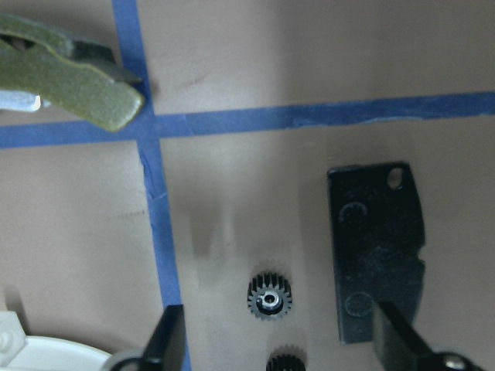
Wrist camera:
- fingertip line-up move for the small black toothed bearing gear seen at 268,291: left: 3 millimeters / up: 6 millimeters
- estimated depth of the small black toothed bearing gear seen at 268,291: 172 millimeters
